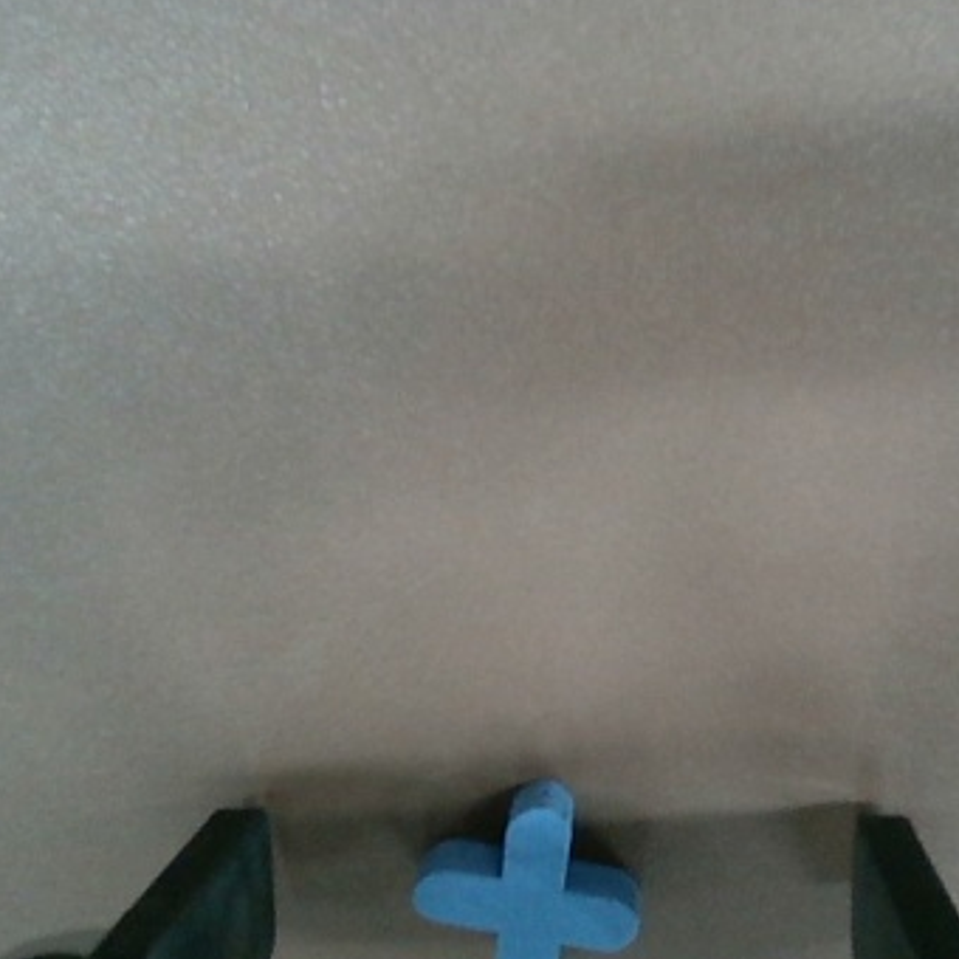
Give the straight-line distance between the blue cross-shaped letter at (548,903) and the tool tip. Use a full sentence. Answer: The blue cross-shaped letter at (548,903) lies roughly 0.9 inches from the fingertips.
